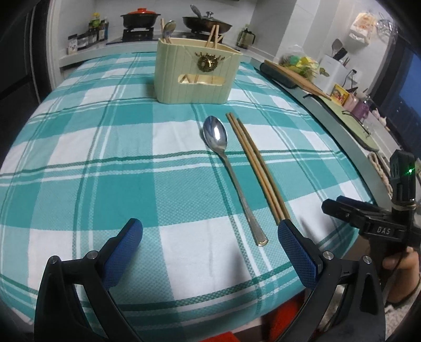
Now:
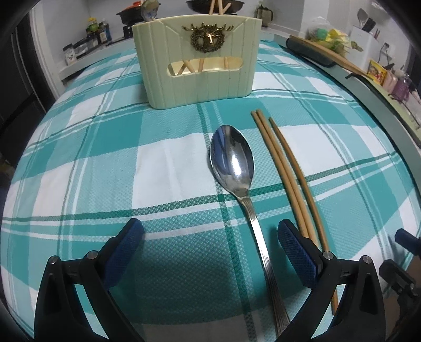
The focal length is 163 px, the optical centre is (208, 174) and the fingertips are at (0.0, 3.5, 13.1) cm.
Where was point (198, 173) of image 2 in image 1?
[195, 140]
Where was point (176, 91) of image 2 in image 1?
[179, 93]
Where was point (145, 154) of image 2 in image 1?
[159, 128]
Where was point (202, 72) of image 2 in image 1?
[197, 83]
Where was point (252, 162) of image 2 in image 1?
[226, 138]
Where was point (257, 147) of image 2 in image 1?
[228, 132]
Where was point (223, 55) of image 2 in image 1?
[213, 75]
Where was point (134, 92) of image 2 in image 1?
[141, 89]
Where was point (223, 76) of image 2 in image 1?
[211, 88]
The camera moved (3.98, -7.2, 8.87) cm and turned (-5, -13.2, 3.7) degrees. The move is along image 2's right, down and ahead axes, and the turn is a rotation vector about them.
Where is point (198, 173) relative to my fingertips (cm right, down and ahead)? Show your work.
Same point in image 1: (195, 140)
Lens distortion: small
Without the rotation = (195, 140) rotated by (5, 13.2, -3.7) degrees = (230, 124)
Shift in y = 124 - 173 = -49 px
Pixels from centre = 124 - 174 = -50 px
Depth = (focal length * move down - pixels from centre * move ahead) / shift = (163 * (-7.2) - (-50) * 8.87) / (-49) = (-1173.6 - (-443.5)) / (-49) = -730.1 / (-49) = 14.9 cm
Right of the camera = (x - centre x) * depth / focal length = (198 - 208) * 14.9 / 163 = -0.9 cm
Down from the camera = (y - centre y) * depth / focal length = (173 - 174) * 14.9 / 163 = -0.1 cm
From the fingertips = (right, down, depth) - fingertips = (-0.9, -0.1, 14.9) - (0.0, 3.5, 13.1) = (-0.9, -3.6, 1.8) cm
If I closed now, would that point be between the fingertips? no
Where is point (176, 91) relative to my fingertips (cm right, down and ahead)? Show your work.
Same point in image 1: (179, 93)
Lens distortion: large, but it mostly cancels out here
Without the rotation = (179, 93) rotated by (5, 13.2, -3.7) degrees = (211, 77)
Shift in x = 211 - 176 = 35 px
Pixels from centre = 211 - 208 = 3 px
Depth = (focal length * move right - pixels from centre * move ahead) / shift = (163 * 3.98 - 3 * 8.87) / 35 = (648.74 - 26.61) / 35 = 622.13 / 35 = 17.8 cm
Right of the camera: about -4.0 cm
Down from the camera: about -10.2 cm
From the fingertips = (right, down, depth) - fingertips = (-4.0, -10.2, 17.8) - (0.0, 3.5, 13.1) = (-4.0, -13.7, 4.7) cm
If I closed now, would that point be between the fingertips? no
